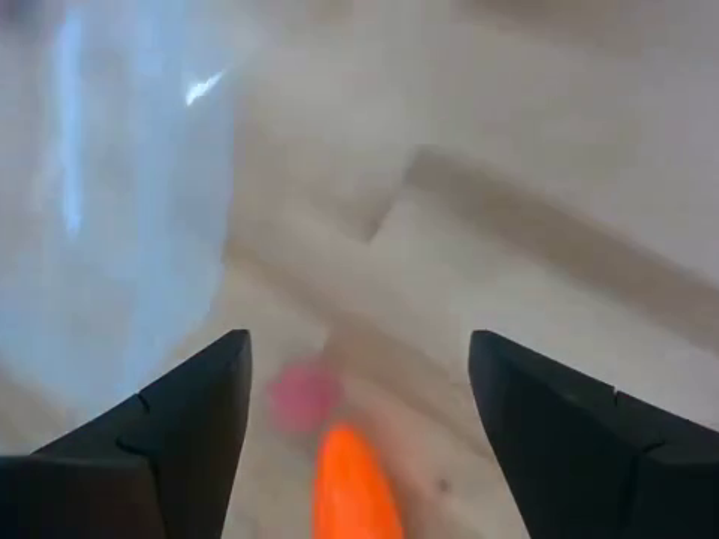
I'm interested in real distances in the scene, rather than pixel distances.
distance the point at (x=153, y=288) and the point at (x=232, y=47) Around 5.0 inches, point to point.
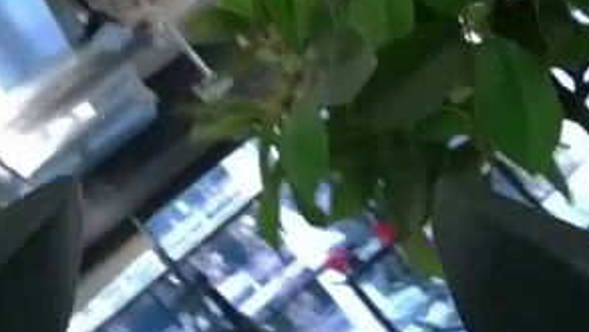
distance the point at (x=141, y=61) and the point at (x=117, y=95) Around 10.4 inches, point to point.
